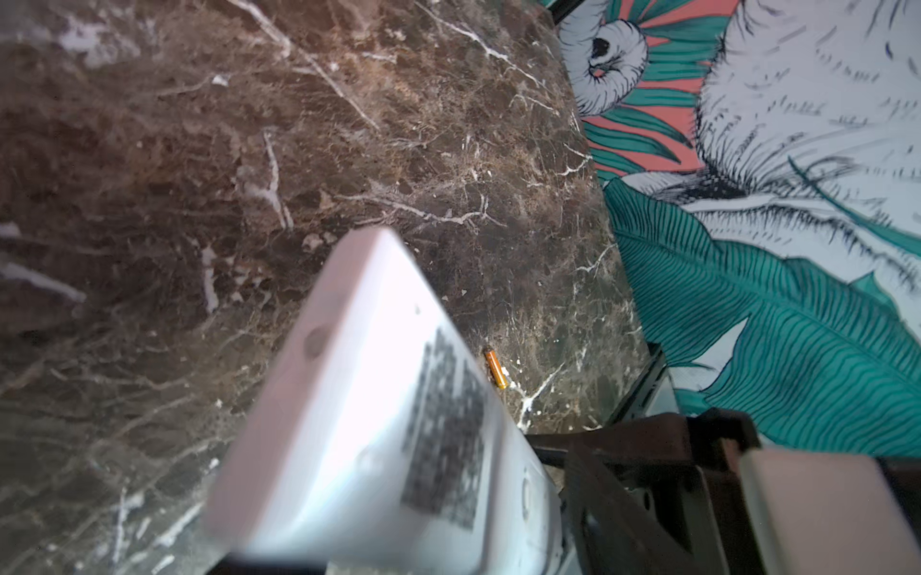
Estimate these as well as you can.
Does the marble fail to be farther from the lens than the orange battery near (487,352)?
yes
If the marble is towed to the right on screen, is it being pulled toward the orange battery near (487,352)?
yes
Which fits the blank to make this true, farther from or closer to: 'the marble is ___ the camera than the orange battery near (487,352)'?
closer to
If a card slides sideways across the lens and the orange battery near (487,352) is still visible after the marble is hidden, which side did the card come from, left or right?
left
